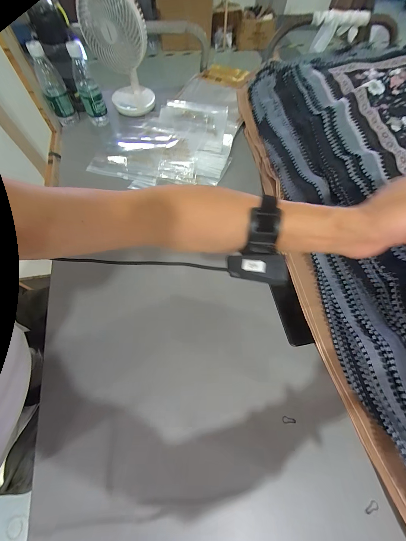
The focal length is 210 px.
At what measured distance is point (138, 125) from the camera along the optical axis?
0.634 meters

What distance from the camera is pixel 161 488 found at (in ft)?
1.058

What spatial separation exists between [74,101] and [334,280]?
885mm

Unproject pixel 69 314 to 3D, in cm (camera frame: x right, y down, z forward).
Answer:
(-25.5, 8.3, 40.8)

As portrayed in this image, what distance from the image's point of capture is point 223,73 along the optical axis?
2.391 ft

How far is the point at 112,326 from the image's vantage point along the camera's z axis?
43.2cm

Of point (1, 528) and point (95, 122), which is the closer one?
point (95, 122)

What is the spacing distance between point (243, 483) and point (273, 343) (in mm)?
213

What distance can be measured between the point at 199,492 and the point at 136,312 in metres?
0.301

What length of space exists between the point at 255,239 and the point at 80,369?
39.2cm

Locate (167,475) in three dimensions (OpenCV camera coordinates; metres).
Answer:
(-0.054, 0.317, 0.331)

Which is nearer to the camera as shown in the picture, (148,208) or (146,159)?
(148,208)

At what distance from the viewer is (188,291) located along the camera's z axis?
43.6cm

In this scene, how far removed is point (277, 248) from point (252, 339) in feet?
0.744

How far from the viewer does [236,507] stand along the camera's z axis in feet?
1.012

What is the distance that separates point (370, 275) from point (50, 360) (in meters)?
0.580

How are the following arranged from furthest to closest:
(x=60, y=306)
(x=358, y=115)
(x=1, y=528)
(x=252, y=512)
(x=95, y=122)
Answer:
(x=1, y=528) → (x=95, y=122) → (x=358, y=115) → (x=60, y=306) → (x=252, y=512)

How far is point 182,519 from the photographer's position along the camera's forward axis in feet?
0.992

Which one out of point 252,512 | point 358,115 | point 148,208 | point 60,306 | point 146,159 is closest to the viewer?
point 148,208

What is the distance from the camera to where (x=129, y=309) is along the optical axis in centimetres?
43.7

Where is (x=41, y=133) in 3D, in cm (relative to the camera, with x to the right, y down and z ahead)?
(-49.4, -41.8, 65.4)

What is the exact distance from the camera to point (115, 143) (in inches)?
24.24

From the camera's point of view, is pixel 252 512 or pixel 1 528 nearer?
pixel 252 512
